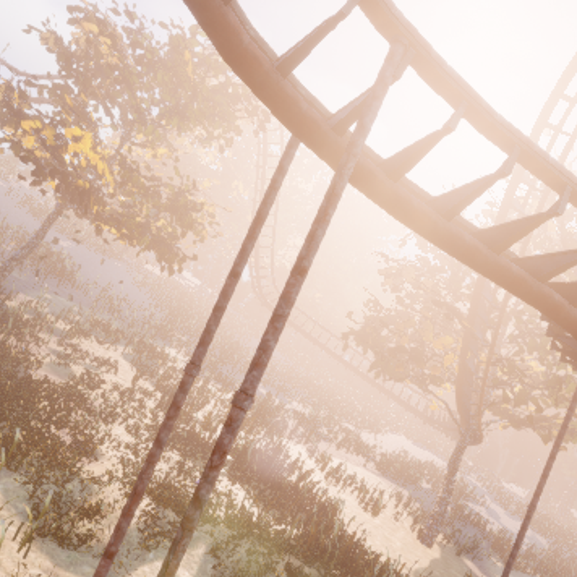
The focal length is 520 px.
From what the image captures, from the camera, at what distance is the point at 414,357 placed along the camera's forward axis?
24.2 metres

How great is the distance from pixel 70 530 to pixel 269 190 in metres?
9.85

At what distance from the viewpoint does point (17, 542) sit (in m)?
11.5

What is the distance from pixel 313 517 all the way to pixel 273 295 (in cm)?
3903

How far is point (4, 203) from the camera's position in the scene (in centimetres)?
4728

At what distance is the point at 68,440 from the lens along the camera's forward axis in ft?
55.5

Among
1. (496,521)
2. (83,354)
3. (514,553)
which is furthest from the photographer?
(496,521)

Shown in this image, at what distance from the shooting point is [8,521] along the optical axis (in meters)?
12.0

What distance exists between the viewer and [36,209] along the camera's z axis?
4879 centimetres

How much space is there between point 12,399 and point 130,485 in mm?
4953

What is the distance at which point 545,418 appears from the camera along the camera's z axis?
26.2m

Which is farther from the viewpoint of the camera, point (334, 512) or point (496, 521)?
point (496, 521)

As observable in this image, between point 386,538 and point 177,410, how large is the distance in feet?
64.0

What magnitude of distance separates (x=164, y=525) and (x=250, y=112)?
62.1 feet

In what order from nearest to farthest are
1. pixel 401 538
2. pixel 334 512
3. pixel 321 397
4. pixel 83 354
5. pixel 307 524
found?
pixel 307 524 < pixel 334 512 < pixel 401 538 < pixel 83 354 < pixel 321 397

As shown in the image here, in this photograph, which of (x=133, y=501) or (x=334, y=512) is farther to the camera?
(x=334, y=512)

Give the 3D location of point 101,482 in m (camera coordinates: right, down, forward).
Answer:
(-5.17, 5.43, 14.08)

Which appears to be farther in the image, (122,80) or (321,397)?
(321,397)

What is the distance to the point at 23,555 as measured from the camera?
36.9ft

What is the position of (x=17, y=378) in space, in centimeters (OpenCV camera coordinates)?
(-949, 330, 1862)

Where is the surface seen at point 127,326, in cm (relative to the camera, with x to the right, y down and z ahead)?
(-1036, 272, 3439)

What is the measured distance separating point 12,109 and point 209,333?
19.4 m

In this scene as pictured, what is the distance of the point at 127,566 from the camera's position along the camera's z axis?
12176mm
